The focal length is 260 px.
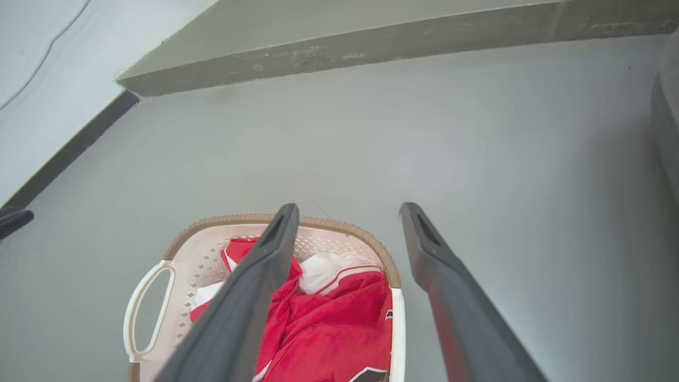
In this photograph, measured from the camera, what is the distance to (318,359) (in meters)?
0.254

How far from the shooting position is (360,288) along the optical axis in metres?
0.292

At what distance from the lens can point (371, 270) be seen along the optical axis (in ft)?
0.971

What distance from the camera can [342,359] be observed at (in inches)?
9.67

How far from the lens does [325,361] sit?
0.250m

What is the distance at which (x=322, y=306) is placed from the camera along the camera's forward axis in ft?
0.944
